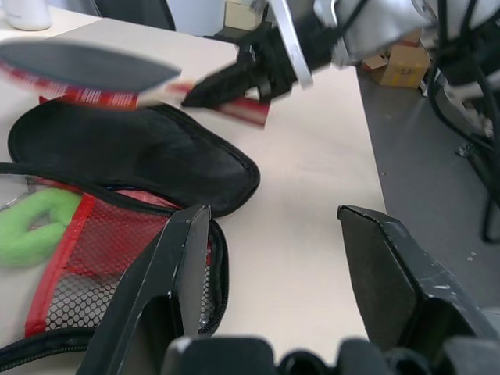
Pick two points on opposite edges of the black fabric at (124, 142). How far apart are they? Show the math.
Actual size ≈ 27.3 cm
Edges: (22, 115), (258, 179)
Apparent size = √((258 - 22)² + (179 - 115)²) = 245 px
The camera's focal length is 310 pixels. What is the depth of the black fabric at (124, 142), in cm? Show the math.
Distance = focal length × actual size / apparent size = 310 × 27.3 / 245 = 34.5 cm
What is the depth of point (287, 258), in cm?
25.6
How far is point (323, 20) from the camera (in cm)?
23.2
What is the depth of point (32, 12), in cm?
59.2
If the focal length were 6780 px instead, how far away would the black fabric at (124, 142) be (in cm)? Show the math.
Distance = focal length × actual size / apparent size = 6780 × 27.3 / 245 = 755.5 cm
